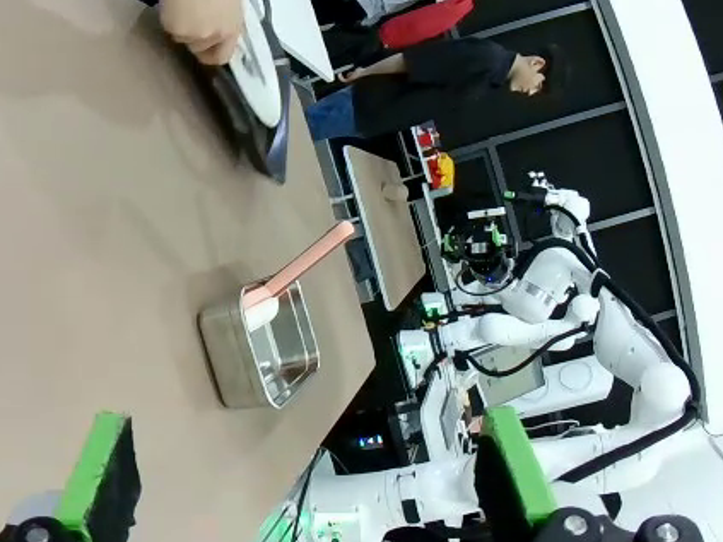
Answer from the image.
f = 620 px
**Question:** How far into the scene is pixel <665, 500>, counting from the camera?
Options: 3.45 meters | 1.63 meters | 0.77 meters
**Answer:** 3.45 meters

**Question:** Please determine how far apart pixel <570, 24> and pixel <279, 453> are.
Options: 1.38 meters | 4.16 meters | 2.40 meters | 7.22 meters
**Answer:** 4.16 meters

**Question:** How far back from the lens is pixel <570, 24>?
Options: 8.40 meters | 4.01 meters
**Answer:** 4.01 meters

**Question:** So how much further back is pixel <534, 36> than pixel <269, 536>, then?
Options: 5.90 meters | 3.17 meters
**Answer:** 3.17 meters

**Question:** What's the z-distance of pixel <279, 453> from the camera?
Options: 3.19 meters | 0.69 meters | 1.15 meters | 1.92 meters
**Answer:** 0.69 meters

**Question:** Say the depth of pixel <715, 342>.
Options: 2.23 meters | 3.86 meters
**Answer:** 3.86 meters

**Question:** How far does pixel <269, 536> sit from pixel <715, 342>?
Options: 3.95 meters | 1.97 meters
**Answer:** 3.95 meters

